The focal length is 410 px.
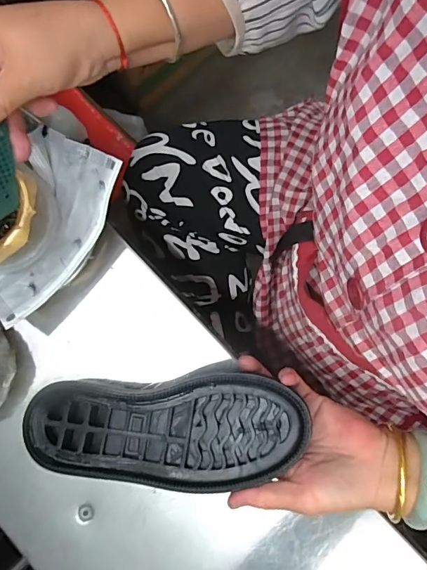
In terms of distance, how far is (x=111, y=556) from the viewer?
1.225ft

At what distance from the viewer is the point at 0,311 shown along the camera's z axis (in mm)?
369

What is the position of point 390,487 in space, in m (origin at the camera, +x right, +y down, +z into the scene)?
(0.129, 0.145, 0.301)

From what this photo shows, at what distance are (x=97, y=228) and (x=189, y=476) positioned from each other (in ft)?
0.717

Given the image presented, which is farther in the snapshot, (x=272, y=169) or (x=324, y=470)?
(x=272, y=169)

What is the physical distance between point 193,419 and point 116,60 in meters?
0.280

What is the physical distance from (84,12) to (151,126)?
2.997 feet

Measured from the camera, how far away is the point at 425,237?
226 millimetres

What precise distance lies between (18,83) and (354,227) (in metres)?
0.241

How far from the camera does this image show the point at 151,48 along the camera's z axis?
0.995ft

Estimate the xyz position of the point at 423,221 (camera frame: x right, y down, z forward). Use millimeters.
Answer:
(123, -38, 232)

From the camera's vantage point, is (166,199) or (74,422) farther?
(166,199)

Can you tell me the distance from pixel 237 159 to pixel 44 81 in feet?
0.807

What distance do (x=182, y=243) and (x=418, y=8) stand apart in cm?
34.0

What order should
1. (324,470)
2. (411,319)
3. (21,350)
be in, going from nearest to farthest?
1. (411,319)
2. (324,470)
3. (21,350)

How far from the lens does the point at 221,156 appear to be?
18.76 inches

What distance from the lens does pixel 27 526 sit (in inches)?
14.86

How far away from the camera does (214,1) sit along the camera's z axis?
0.289 m

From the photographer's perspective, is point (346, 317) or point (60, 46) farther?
point (346, 317)

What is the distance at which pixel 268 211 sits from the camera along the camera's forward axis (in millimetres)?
481

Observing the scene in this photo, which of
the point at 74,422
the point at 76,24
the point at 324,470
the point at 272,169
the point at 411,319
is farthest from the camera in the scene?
the point at 272,169

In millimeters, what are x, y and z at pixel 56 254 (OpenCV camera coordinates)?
(-141, -29, 386)

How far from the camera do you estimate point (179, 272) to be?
0.514 m
